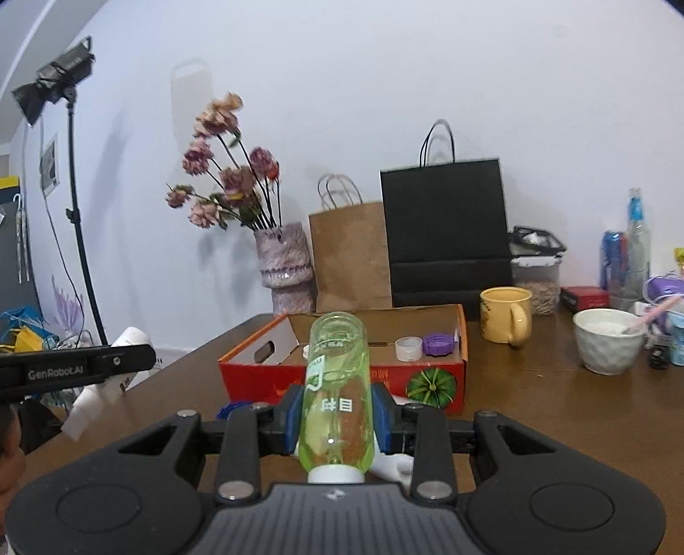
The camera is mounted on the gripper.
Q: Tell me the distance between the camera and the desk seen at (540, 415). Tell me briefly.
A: Approximately 0.314 metres.
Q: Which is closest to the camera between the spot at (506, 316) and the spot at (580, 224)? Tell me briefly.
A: Closer: the spot at (506, 316)
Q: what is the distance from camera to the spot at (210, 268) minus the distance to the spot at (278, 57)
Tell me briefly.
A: The gap is 0.251 metres.
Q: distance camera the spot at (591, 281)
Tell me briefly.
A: About 0.642 metres.
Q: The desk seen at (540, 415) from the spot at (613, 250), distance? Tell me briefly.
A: Approximately 0.493 metres.
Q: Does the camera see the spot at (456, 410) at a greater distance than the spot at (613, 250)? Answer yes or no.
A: no
